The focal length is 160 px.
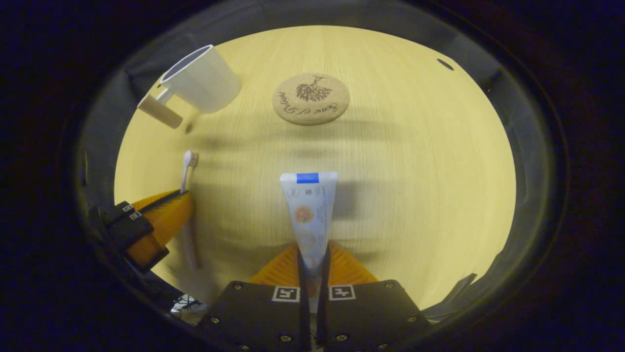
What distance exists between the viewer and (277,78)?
152 millimetres

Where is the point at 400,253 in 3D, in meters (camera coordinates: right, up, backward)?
(0.092, -0.071, -0.130)

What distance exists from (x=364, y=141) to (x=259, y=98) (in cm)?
12.8

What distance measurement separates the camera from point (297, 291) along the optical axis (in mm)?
69

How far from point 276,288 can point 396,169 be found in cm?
14.6

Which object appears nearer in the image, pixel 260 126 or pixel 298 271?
pixel 298 271

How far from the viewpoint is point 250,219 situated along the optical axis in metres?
0.141

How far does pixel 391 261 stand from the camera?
0.130 metres

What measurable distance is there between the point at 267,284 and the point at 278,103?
0.180m

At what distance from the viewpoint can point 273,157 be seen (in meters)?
0.143

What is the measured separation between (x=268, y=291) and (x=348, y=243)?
0.089 m

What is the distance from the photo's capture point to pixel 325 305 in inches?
2.28

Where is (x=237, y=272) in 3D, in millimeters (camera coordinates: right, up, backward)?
(-76, -98, -138)

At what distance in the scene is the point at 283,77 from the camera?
0.151m

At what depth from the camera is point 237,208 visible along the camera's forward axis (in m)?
0.142

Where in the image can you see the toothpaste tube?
(307, 210)

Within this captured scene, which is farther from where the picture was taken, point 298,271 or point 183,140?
point 183,140
